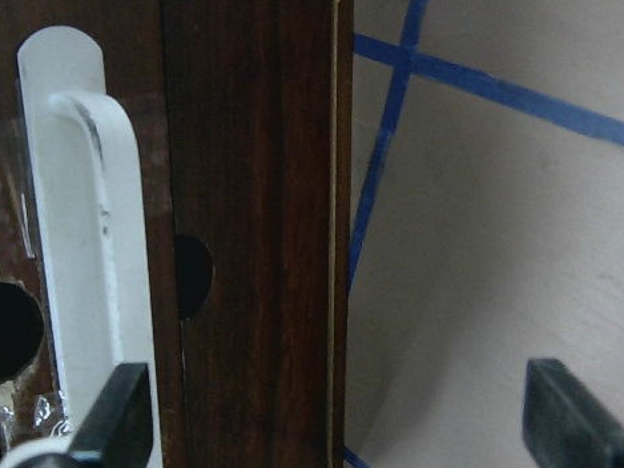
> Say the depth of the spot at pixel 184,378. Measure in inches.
10.9 in from the camera.
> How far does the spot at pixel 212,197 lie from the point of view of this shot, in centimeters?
The camera is 26.6 cm from the spot at pixel 212,197.
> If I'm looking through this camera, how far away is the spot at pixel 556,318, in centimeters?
Roughly 27.3 cm from the viewpoint.
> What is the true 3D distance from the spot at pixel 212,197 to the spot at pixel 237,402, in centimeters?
Estimated: 10.5 cm.
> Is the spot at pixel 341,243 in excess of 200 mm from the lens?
yes
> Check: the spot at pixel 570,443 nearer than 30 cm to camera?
yes
